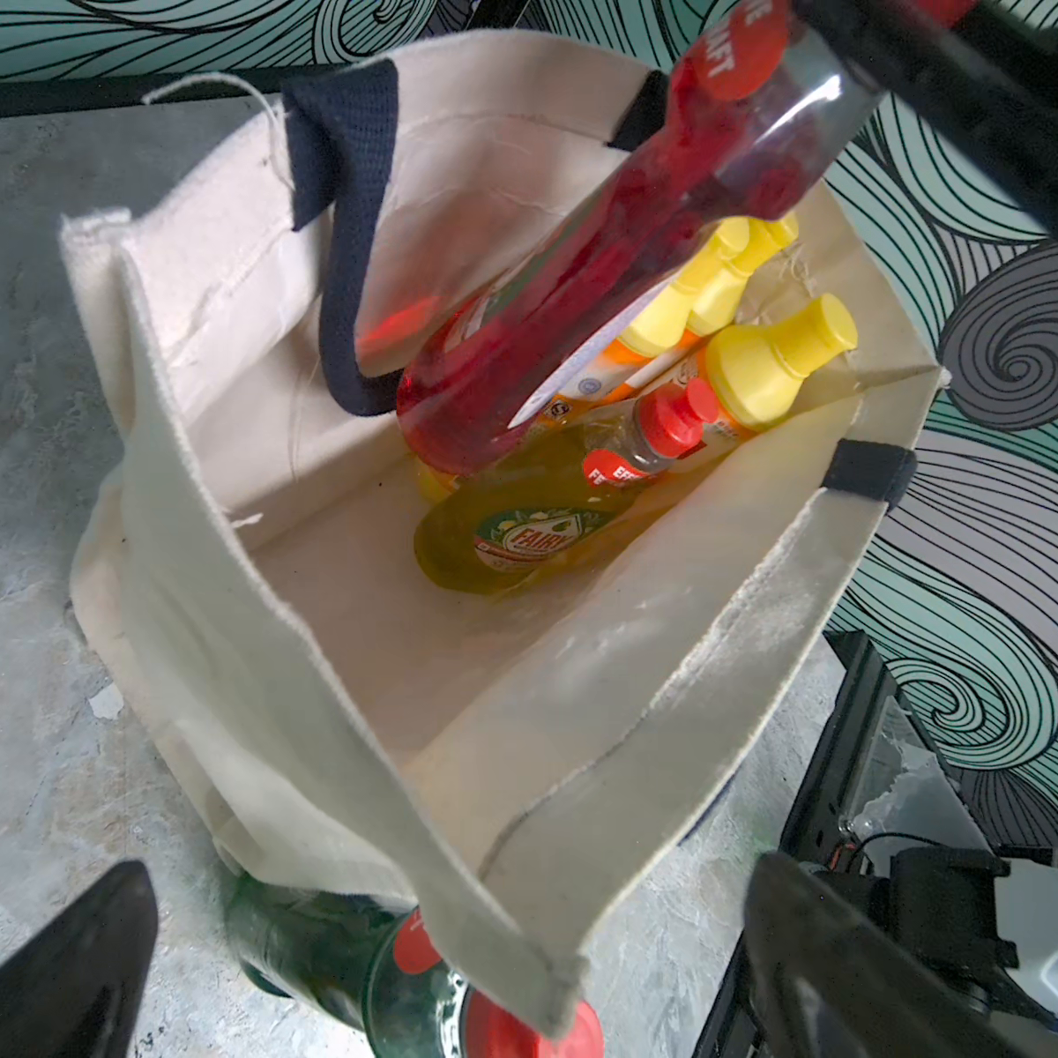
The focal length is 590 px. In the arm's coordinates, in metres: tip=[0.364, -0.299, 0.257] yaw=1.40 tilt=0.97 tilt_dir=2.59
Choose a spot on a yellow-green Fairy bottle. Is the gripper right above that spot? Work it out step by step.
Yellow-green Fairy bottle: pixel (517, 541)
Spot straight below the gripper: (222, 835)
Error right in the picture ≈ 0.133 m
Error up in the picture ≈ 0.141 m
Picture right, in the arm's axes = (cos(yaw), sin(yaw)) = (cos(1.40), sin(1.40)) = (0.170, 0.985)
Picture up, in the arm's axes = (-sin(yaw), cos(yaw)) = (-0.985, 0.170)
Move = error right × picture right + error up × picture up = 0.133 × (0.170, 0.985) + 0.141 × (-0.985, 0.170) = (-0.116, 0.155) m
Target = tip + move = (0.364, -0.299) + (-0.116, 0.155) = (0.248, -0.144) m
Distance to move = √((-0.116)² + 0.155²) = 0.194 m
Lined up (within 0.02 m)? 0.194 ≥ 0.02, so no
